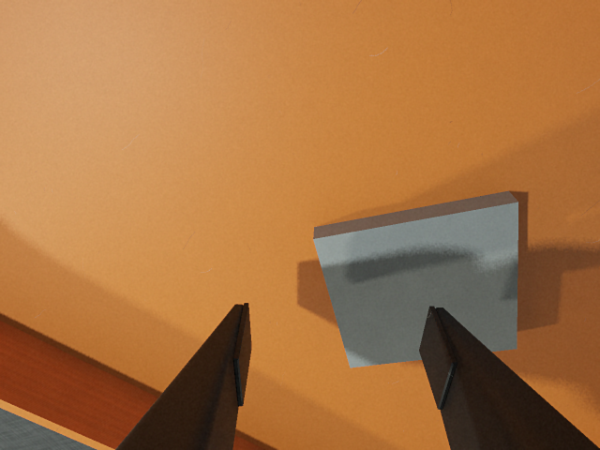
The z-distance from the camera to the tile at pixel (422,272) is 10.9 cm.
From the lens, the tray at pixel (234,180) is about 10.6 cm away.
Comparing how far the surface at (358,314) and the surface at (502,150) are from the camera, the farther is the surface at (358,314).
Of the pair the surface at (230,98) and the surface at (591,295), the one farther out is the surface at (591,295).
